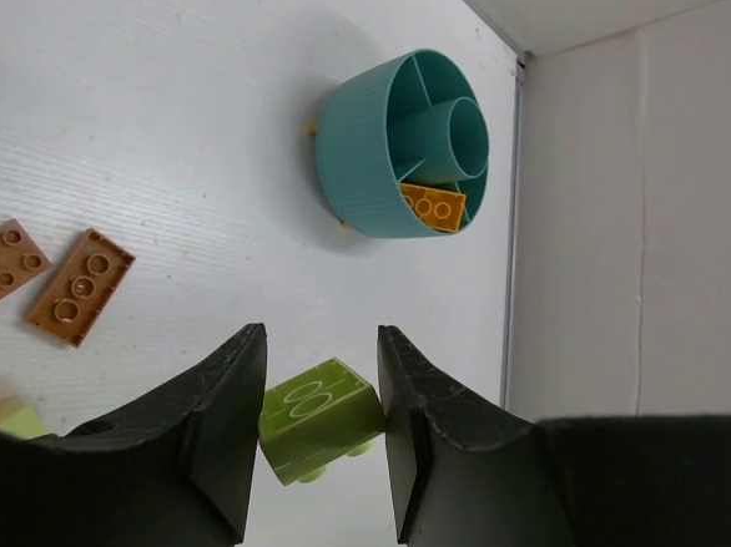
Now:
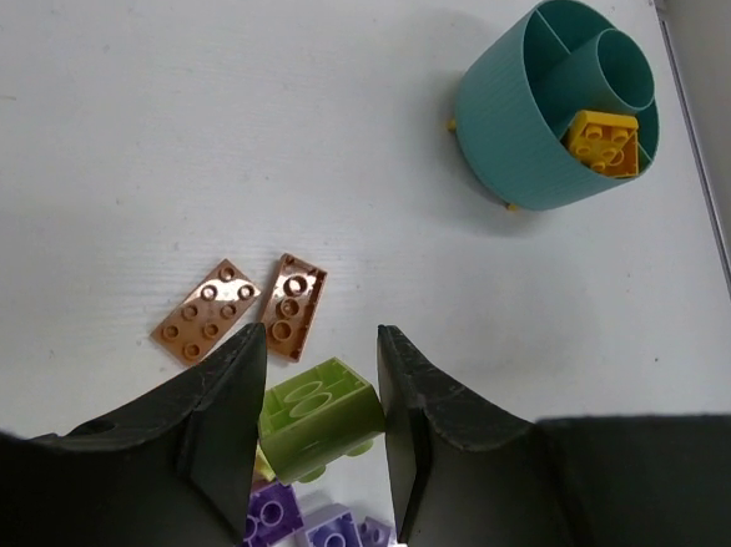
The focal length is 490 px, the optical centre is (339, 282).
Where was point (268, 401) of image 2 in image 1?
on the gripper
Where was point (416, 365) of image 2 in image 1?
on the gripper
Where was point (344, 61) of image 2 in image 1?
[215, 32]
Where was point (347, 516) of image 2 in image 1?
hidden
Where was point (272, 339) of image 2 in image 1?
[54, 319]
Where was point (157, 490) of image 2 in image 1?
on the gripper
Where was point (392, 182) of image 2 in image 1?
[234, 175]
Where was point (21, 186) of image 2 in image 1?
out of view
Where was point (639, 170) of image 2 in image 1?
[459, 228]
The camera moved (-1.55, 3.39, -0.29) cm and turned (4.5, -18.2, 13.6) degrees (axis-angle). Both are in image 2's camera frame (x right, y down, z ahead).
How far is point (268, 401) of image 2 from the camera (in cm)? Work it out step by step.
Same point in image 1: it moves with the camera, so can't triangulate
Depth by eye ≈ 14.1 cm
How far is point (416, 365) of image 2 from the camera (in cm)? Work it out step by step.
Same point in image 1: it moves with the camera, so can't triangulate
Depth by eye ≈ 10.7 cm
